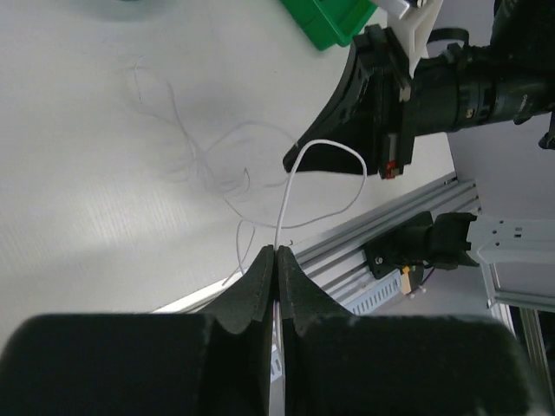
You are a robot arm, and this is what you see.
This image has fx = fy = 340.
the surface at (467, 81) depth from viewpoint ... 23.0 cm.
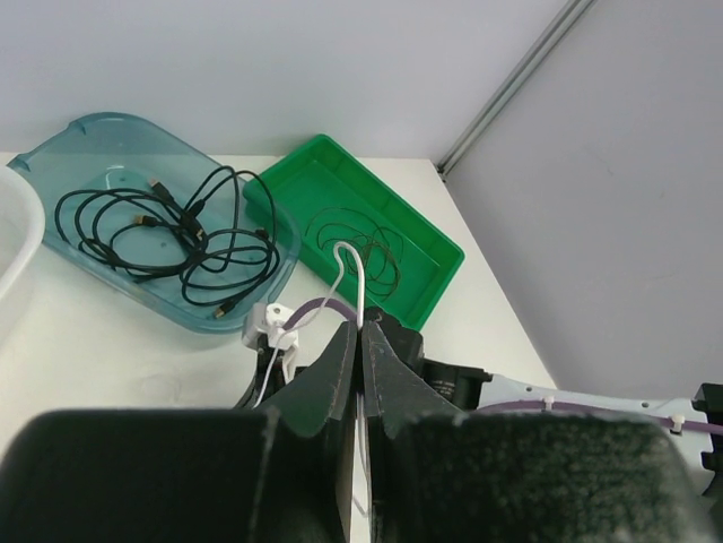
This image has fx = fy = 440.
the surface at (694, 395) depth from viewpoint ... 74.0 cm.
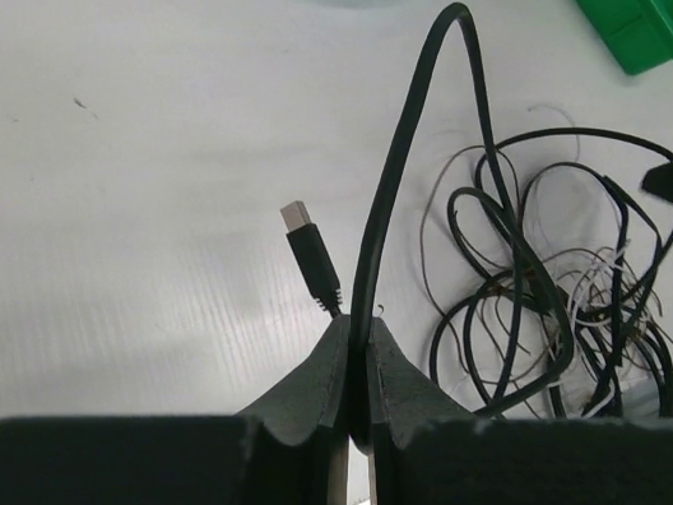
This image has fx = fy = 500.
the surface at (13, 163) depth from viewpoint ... 27.6 cm.
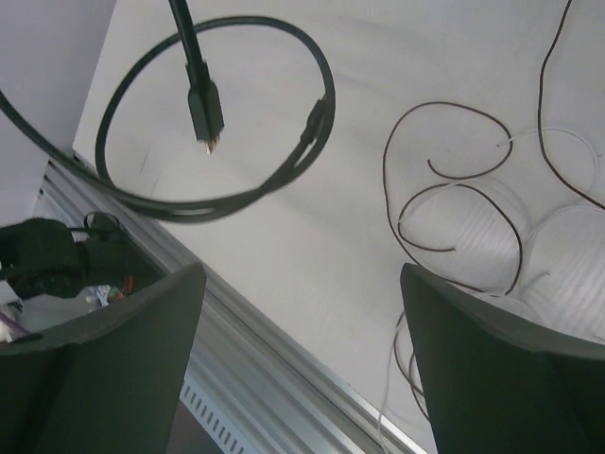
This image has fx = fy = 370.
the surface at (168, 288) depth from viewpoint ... 11.2 cm.
